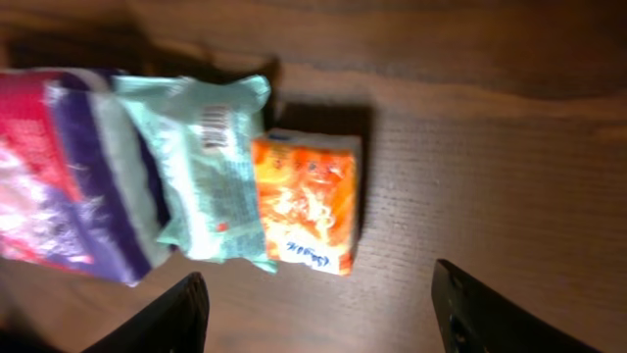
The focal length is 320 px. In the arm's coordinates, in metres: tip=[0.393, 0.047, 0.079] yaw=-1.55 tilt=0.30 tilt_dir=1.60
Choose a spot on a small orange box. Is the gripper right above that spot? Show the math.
Small orange box: at (306, 200)
Where the gripper would land: (348, 203)
Error right in the image ≈ -0.020 m
Error up in the image ≈ -0.003 m
Image right, in the arm's axes = (cos(yaw), sin(yaw)) = (cos(-1.55), sin(-1.55)) = (0.021, -1.000)
Image up, in the arm's axes = (-sin(yaw), cos(yaw)) = (1.000, 0.021)
Move = error right × image right + error up × image up = -0.020 × (0.021, -1.000) + (-0.003) × (1.000, 0.021) = (-0.003, 0.020) m
Target = tip + move = (0.393, 0.047) + (-0.003, 0.020) = (0.390, 0.067) m
Distance to move = √((-0.003)² + 0.020²) = 0.02022 m
Lined up (within 0.02 m)? 0.02022 ≥ 0.02, so no
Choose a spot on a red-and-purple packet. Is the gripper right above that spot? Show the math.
Red-and-purple packet: at (59, 176)
Where the gripper would land: (348, 203)
Error right in the image ≈ -0.149 m
Error up in the image ≈ 0.000 m
Image right, in the arm's axes = (cos(yaw), sin(yaw)) = (cos(-1.55), sin(-1.55)) = (0.021, -1.000)
Image up, in the arm's axes = (-sin(yaw), cos(yaw)) = (1.000, 0.021)
Move = error right × image right + error up × image up = -0.149 × (0.021, -1.000) + 0.000 × (1.000, 0.021) = (-0.003, 0.149) m
Target = tip + move = (0.393, 0.047) + (-0.003, 0.149) = (0.390, 0.196) m
Distance to move = √((-0.003)² + 0.149²) = 0.149 m
Lined up (within 0.02 m)? 0.149 ≥ 0.02, so no
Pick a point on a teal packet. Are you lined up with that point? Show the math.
Teal packet: at (211, 167)
Where the gripper would land: (348, 203)
Error right in the image ≈ -0.073 m
Error up in the image ≈ 0.006 m
Image right, in the arm's axes = (cos(yaw), sin(yaw)) = (cos(-1.55), sin(-1.55)) = (0.021, -1.000)
Image up, in the arm's axes = (-sin(yaw), cos(yaw)) = (1.000, 0.021)
Move = error right × image right + error up × image up = -0.073 × (0.021, -1.000) + 0.006 × (1.000, 0.021) = (0.004, 0.073) m
Target = tip + move = (0.393, 0.047) + (0.004, 0.073) = (0.397, 0.120) m
Distance to move = √(0.004² + 0.073²) = 0.073 m
Lined up (within 0.02 m)? 0.073 ≥ 0.02, so no
